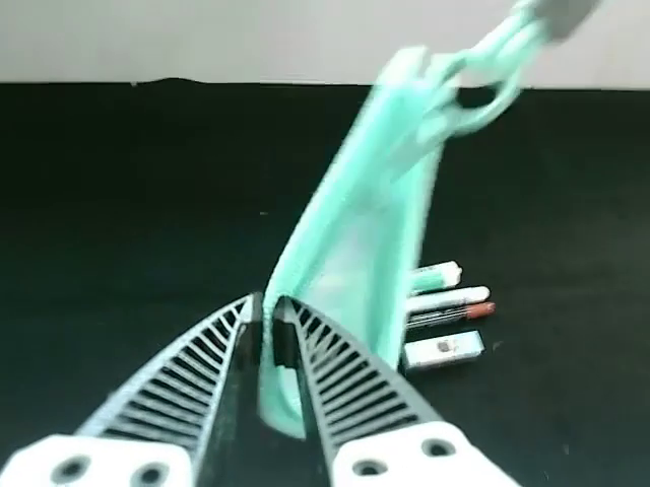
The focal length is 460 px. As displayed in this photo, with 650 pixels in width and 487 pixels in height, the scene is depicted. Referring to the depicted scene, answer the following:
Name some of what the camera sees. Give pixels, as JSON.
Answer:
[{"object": "mint-green translucent pouch", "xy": [349, 244]}]

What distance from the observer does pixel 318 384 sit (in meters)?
0.099
